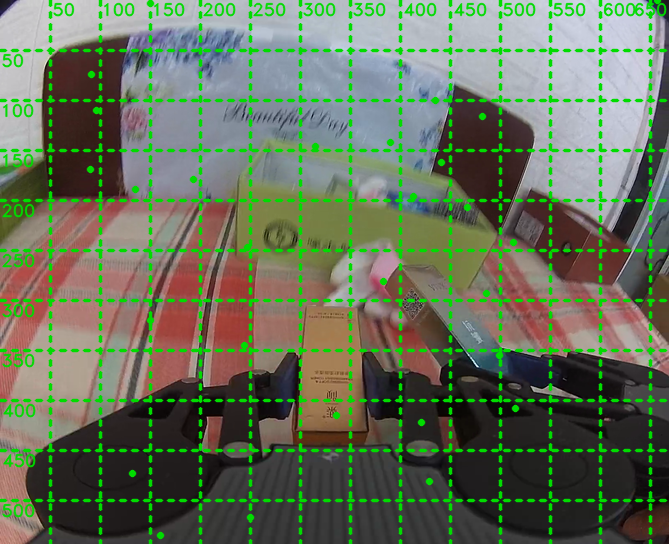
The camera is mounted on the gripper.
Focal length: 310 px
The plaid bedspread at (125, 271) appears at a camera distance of 26.7 cm.
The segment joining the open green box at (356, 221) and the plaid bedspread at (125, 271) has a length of 24.0 cm.
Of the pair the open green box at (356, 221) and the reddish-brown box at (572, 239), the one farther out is the reddish-brown box.
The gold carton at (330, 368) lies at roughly 12.8 cm from the camera.
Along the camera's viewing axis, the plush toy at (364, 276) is 28.6 cm out.
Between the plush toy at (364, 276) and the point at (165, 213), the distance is 27.9 cm.
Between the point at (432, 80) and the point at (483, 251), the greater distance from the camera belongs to the point at (432, 80).
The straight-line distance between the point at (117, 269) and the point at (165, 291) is 6.8 cm.
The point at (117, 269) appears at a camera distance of 26.5 cm.
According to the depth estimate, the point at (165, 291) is 26.1 cm from the camera.
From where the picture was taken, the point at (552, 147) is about 49.3 cm away.
